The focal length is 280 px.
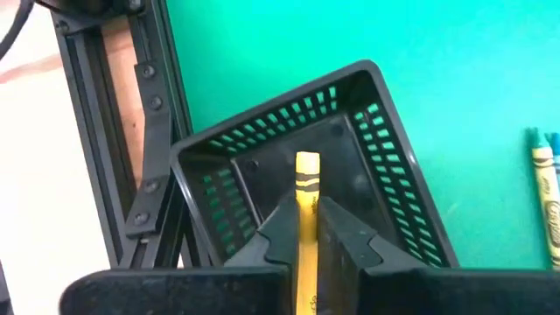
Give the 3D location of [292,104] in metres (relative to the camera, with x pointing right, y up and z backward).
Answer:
(0.005, 0.028, -0.145)

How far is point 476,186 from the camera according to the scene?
178 millimetres

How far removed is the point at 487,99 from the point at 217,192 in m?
0.175

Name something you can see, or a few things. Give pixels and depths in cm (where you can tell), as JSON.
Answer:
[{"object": "yellow crayon", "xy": [307, 175], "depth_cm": 10.0}, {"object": "black mesh basket", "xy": [384, 131]}]

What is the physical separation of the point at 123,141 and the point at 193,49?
0.270ft

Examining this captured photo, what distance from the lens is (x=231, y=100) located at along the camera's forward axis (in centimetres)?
19.5

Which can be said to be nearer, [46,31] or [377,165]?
[377,165]

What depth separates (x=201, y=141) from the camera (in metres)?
0.145

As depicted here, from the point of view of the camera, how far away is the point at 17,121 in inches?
8.60

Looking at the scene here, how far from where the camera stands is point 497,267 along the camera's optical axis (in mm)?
179

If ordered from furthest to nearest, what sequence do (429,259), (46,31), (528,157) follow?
(46,31) > (528,157) > (429,259)

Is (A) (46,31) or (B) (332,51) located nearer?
(B) (332,51)

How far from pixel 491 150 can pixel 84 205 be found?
28.8 cm

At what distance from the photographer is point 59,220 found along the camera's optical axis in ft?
0.723

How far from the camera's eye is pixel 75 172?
0.703ft

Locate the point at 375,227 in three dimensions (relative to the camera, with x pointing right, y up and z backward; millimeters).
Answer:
(61, -44, -184)

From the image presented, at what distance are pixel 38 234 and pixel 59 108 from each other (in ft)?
0.338

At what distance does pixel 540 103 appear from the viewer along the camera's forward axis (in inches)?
6.65
